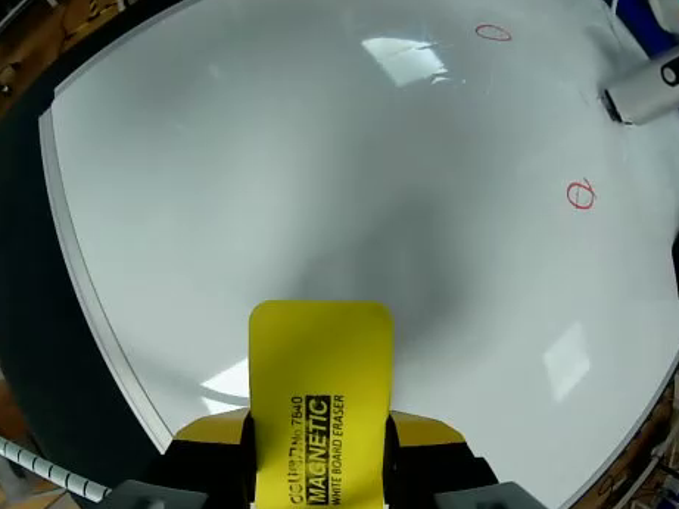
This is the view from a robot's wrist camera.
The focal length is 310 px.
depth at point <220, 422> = 3.1in
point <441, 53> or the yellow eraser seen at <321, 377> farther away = point <441, 53>
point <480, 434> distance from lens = 6.4in
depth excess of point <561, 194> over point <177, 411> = 1.5in
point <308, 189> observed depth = 6.7in
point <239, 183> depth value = 6.6in
